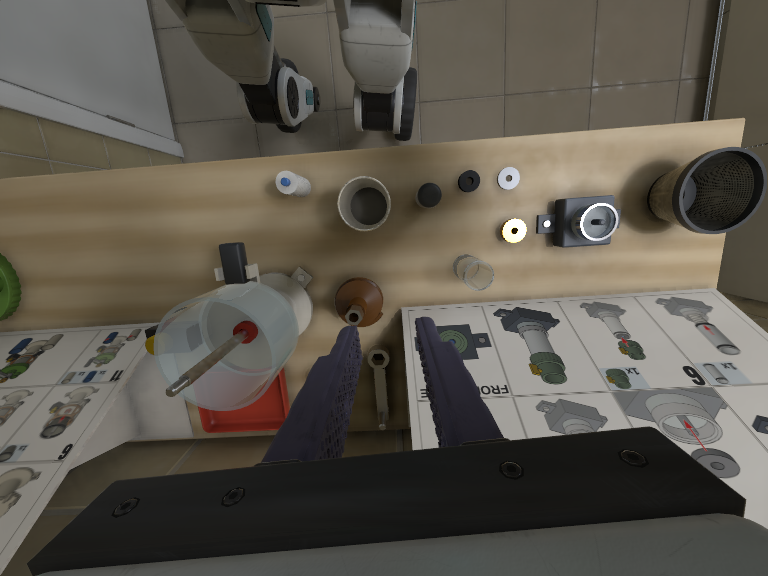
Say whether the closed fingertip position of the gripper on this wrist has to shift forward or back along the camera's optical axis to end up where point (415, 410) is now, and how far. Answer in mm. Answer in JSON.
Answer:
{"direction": "forward", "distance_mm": 116}

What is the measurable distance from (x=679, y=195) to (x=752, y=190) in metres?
0.087

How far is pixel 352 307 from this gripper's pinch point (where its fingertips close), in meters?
0.146

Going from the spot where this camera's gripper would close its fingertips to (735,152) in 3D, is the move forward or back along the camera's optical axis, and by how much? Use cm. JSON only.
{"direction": "forward", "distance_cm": 12.4}

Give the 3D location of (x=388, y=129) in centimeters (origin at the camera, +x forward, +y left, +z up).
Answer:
(73.4, -1.1, 37.6)

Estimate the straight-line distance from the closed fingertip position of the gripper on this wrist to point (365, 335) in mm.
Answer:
246

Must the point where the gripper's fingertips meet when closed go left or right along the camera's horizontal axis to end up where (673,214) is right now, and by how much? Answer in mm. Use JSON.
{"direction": "right", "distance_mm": 327}

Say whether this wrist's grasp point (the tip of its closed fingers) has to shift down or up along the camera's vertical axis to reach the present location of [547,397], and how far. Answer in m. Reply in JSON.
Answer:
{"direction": "down", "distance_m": 0.080}

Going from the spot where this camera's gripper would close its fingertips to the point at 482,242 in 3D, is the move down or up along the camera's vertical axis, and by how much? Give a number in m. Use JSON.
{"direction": "up", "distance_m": 0.094}

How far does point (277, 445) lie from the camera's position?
0.316 feet

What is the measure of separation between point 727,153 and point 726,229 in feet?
0.267

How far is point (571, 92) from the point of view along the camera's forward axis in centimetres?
109.8

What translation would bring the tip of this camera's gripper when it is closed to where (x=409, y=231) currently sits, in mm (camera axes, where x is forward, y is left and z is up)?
(207, -31, 109)

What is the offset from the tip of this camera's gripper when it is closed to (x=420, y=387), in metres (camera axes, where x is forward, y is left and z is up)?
(0.135, -0.037, -0.076)

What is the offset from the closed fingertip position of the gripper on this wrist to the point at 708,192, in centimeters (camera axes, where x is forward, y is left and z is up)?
(17.3, -39.4, 15.0)

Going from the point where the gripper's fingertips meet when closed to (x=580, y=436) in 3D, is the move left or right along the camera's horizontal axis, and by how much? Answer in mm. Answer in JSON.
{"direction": "right", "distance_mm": 41}

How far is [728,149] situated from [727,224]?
0.082 m

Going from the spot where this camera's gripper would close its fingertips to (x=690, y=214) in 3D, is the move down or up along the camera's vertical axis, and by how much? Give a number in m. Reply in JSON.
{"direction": "up", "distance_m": 0.126}

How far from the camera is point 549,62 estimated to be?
1.079m

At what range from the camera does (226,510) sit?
63mm
